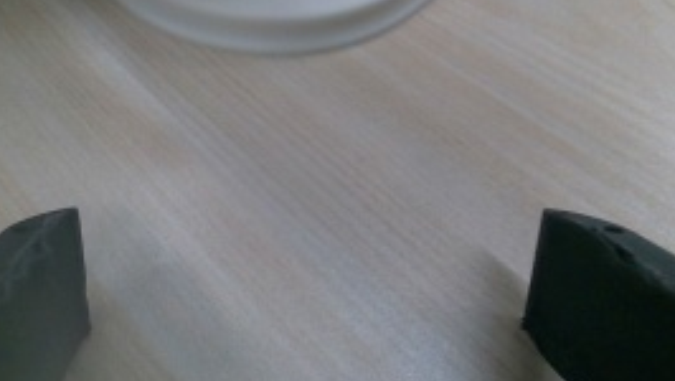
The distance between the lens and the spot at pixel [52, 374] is 74mm.
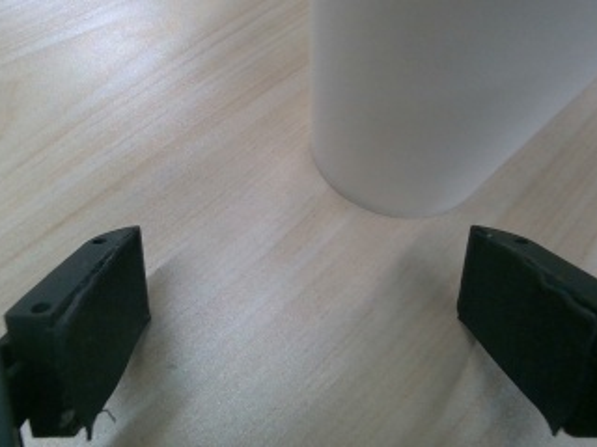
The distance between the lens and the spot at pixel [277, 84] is 145mm.
